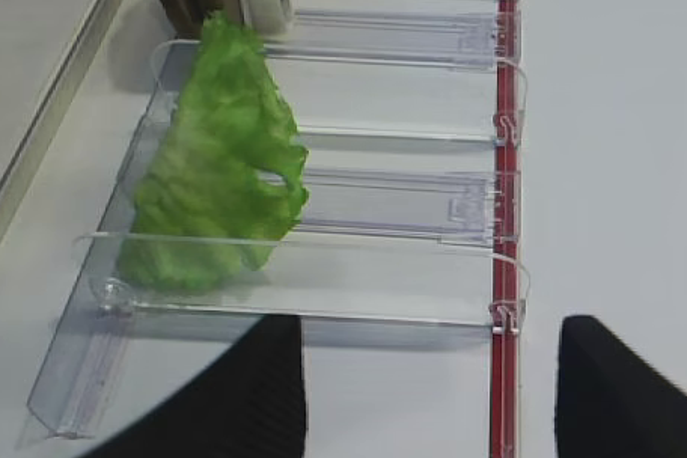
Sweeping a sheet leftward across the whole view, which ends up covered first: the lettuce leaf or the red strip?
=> the red strip
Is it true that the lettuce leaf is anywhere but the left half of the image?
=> no
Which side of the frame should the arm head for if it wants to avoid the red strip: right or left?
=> left
